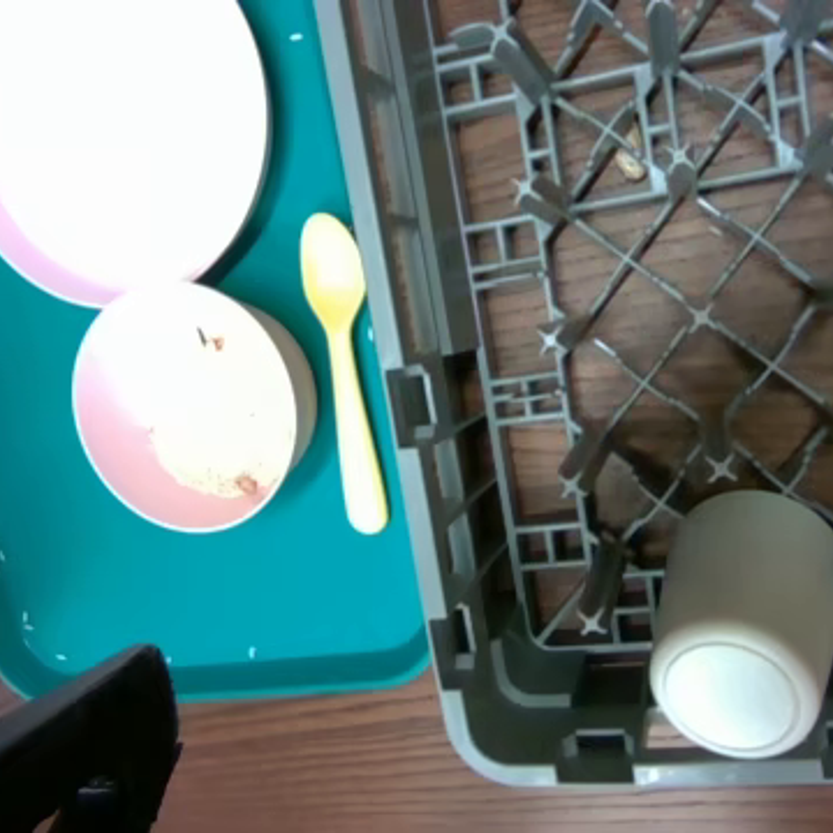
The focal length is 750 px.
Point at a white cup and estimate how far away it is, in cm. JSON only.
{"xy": [760, 570], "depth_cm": 26.8}
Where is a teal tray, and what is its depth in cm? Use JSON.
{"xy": [276, 605], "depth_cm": 41.5}
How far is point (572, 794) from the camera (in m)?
0.394
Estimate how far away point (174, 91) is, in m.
0.372
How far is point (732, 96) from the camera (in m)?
0.306
